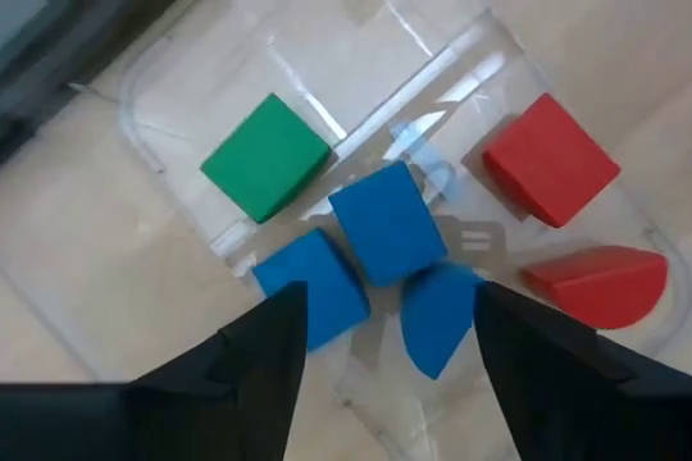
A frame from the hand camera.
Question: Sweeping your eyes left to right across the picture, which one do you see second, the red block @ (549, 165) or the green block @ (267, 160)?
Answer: the red block

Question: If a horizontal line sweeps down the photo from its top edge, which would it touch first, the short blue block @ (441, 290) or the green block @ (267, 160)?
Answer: the green block

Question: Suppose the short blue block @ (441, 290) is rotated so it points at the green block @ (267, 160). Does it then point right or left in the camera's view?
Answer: left

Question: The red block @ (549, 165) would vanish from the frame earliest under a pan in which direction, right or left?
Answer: left

